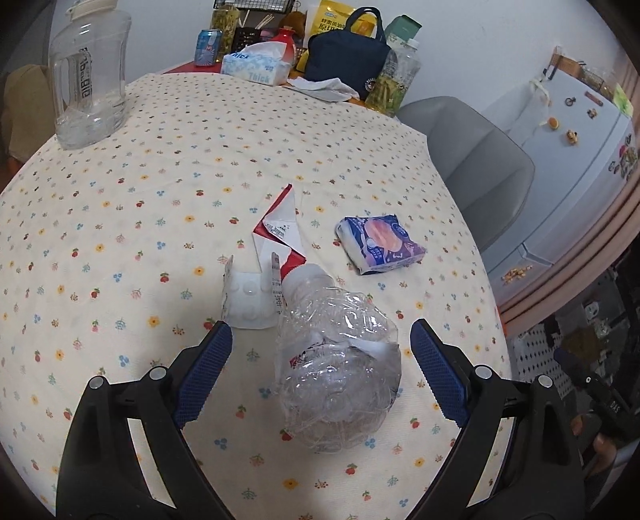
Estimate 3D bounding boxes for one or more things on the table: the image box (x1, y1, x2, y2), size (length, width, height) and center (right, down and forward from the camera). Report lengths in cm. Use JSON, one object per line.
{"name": "clear plastic bottle", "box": [275, 264, 401, 453], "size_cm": [10.8, 6.3, 4.4], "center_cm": [0.6, 5.3, 12.8]}

